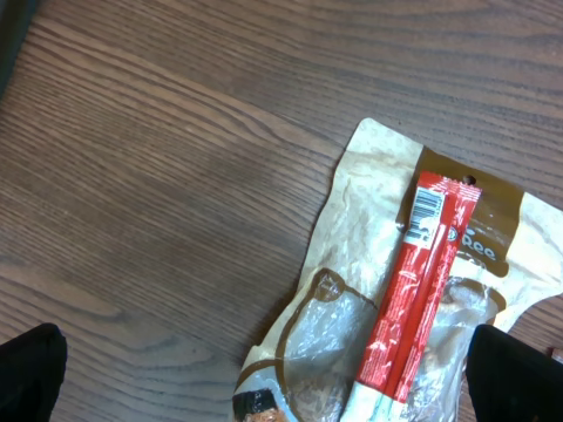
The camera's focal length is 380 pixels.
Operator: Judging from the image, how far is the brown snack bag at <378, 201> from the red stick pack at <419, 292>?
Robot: around 5.8 centimeters
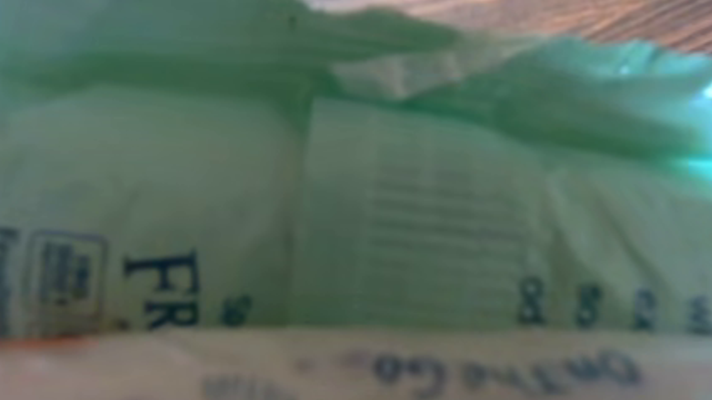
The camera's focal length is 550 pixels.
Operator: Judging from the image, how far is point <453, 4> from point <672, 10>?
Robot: around 8.3 centimeters
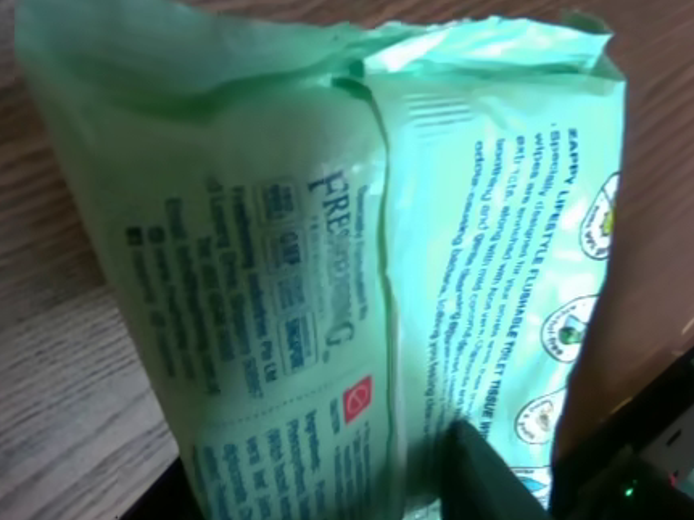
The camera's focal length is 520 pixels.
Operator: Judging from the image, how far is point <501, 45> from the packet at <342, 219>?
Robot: around 3.0 centimeters
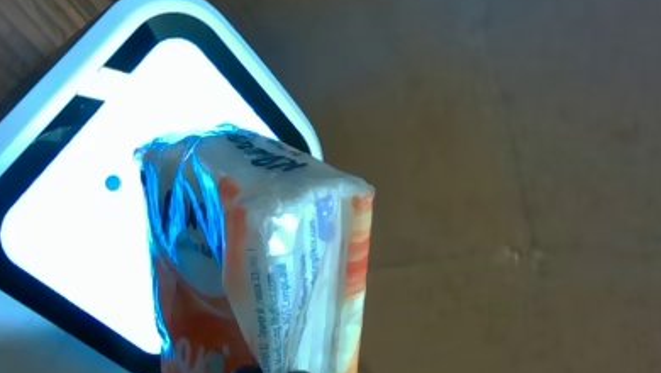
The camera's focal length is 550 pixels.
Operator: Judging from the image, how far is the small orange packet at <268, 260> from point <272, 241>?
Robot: around 0.3 centimeters
